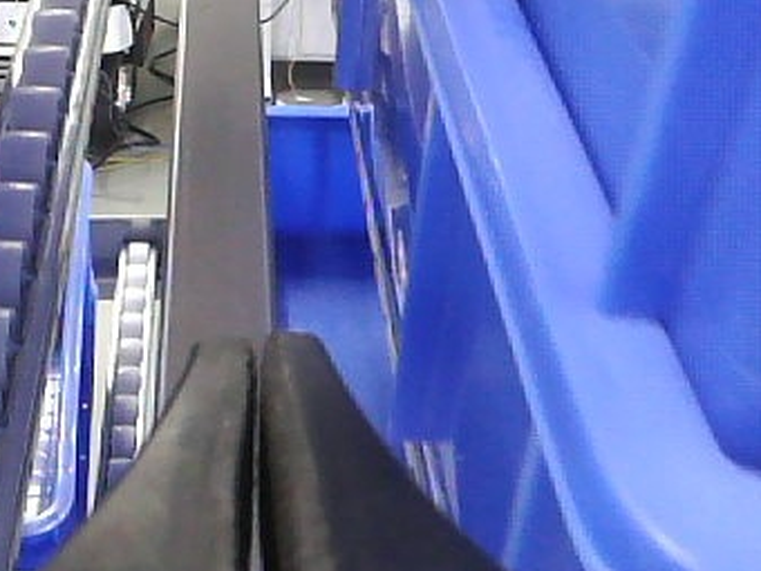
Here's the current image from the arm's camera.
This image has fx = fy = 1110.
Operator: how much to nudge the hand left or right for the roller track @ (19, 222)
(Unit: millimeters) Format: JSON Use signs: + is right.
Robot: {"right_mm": -83}
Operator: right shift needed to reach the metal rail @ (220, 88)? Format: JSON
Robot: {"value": false}
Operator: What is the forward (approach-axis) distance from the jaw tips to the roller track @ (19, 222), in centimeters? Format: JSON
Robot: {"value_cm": 27.1}
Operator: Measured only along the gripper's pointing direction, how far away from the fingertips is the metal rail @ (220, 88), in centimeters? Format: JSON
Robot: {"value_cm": 38.5}
